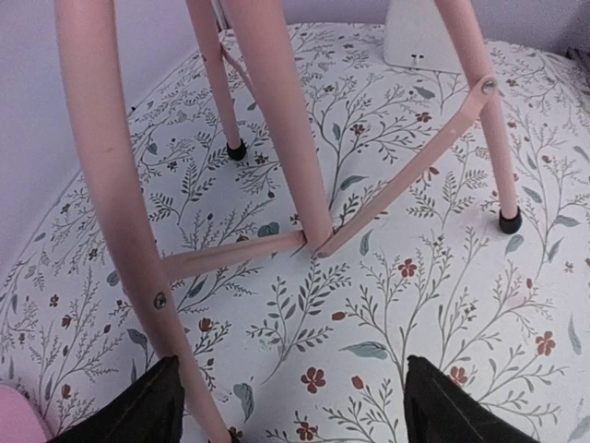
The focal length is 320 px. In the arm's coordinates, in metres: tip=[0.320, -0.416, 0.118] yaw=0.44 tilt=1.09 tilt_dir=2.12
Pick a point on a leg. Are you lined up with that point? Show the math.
Leg: pixel (87, 34)
Going straight down, the gripper lands at: (330, 396)
Gap right in the picture ≈ -0.023 m
Gap up in the picture ≈ 0.046 m
Picture right, in the arm's axes = (cos(yaw), sin(yaw)) = (cos(0.44), sin(0.44)) = (0.905, 0.426)
Picture up, in the arm's axes = (-sin(yaw), cos(yaw)) = (-0.426, 0.905)
Move = gap right × picture right + gap up × picture up = -0.023 × (0.905, 0.426) + 0.046 × (-0.426, 0.905) = (-0.040, 0.032) m
New position = tip + move = (0.320, -0.416) + (-0.040, 0.032) = (0.280, -0.384) m
Length of the move = √((-0.040)² + 0.032²) = 0.051 m
Lined up (within 0.02 m)? 0.051 ≥ 0.02, so no
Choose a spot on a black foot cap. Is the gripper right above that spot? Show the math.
Black foot cap: pixel (509, 226)
Going straight down, the gripper lands at: (330, 396)
Gap right in the picture ≈ 0.151 m
Gap up in the picture ≈ 0.102 m
Picture right, in the arm's axes = (cos(yaw), sin(yaw)) = (cos(0.44), sin(0.44)) = (0.905, 0.426)
Picture up, in the arm's axes = (-sin(yaw), cos(yaw)) = (-0.426, 0.905)
Move = gap right × picture right + gap up × picture up = 0.151 × (0.905, 0.426) + 0.102 × (-0.426, 0.905) = (0.093, 0.157) m
New position = tip + move = (0.320, -0.416) + (0.093, 0.157) = (0.413, -0.259) m
Length of the move = √(0.093² + 0.157²) = 0.182 m
Lined up (within 0.02 m)? 0.182 ≥ 0.02, so no
